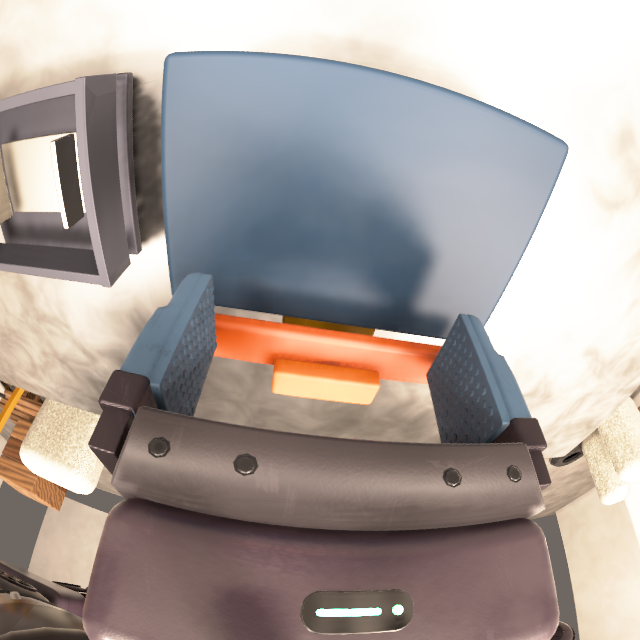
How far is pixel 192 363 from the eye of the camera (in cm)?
10.4

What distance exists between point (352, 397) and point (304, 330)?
4.1 cm

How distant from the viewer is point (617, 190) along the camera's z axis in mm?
169

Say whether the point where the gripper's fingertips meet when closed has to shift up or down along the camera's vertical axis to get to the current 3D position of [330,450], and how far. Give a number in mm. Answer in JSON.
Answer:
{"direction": "down", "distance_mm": 22}

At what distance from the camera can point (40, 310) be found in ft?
0.879

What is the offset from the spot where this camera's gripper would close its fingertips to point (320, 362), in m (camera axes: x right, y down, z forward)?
(-0.005, 0.016, 0.022)

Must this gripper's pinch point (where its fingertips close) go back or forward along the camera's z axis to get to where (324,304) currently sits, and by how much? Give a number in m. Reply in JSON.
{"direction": "forward", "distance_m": 0.028}

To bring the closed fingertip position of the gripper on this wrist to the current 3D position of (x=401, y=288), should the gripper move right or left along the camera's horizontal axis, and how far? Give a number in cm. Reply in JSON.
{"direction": "right", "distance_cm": 3.3}

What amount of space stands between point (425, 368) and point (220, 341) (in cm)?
9.8

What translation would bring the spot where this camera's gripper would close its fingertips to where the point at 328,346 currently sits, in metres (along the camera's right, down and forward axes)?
(-0.001, 0.007, 0.014)

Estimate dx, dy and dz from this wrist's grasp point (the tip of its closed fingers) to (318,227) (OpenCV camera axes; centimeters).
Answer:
(-0.6, -4.3, 0.2)

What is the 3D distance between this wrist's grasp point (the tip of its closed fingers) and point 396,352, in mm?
35

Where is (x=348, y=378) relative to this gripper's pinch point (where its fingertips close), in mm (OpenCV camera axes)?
(8, 22, 17)

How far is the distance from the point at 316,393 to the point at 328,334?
0.030 meters

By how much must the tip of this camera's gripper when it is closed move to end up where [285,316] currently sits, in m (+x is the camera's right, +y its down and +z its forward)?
(-0.023, -0.006, 0.039)

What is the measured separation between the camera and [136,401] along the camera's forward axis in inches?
2.72

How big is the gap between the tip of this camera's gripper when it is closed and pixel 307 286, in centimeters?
3.1

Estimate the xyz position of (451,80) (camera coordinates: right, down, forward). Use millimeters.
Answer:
(75, -137, 144)

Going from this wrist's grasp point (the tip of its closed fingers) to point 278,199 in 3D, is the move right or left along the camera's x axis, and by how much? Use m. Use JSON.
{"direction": "left", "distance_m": 0.022}

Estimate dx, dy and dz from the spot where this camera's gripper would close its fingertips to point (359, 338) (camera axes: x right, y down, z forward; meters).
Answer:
(0.012, 0.004, 0.015)
